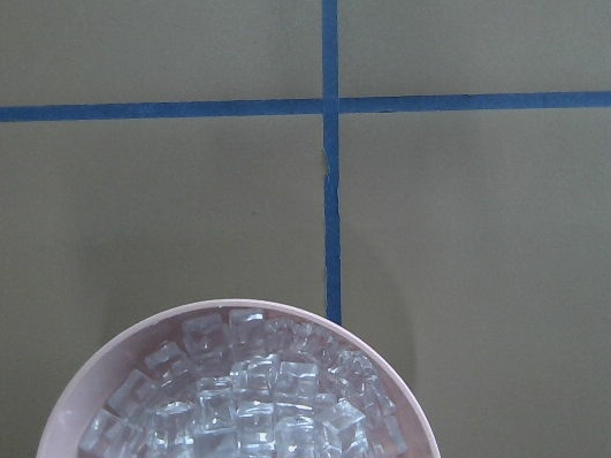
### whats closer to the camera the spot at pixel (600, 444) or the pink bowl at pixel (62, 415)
pink bowl at pixel (62, 415)

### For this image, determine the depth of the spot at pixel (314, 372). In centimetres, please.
29.7

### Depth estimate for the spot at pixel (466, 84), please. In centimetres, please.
34.2

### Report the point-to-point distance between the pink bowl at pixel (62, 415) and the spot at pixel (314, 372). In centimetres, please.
12.9

